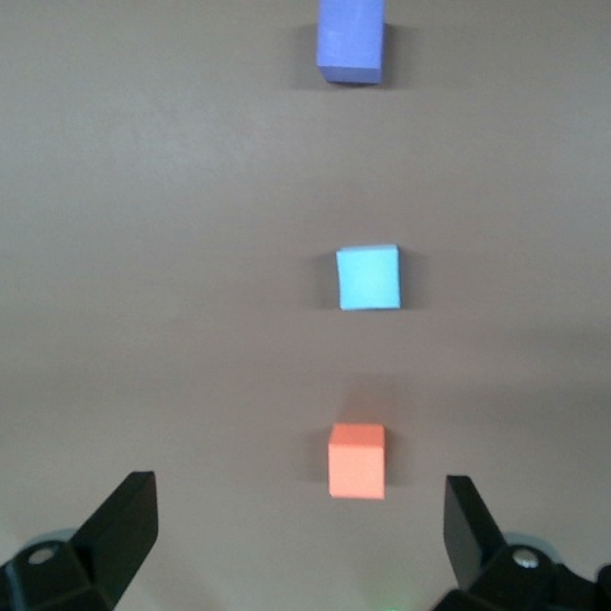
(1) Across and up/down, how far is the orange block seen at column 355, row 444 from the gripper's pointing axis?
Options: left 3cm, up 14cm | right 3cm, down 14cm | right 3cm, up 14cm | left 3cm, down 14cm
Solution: right 3cm, down 14cm
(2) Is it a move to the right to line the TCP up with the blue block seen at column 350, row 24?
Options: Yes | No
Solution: Yes
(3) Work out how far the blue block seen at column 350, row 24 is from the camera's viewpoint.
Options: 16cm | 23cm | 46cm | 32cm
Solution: 46cm
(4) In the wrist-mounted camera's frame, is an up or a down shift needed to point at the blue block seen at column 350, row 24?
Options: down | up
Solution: up
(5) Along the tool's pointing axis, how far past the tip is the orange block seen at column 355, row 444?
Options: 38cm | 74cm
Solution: 38cm
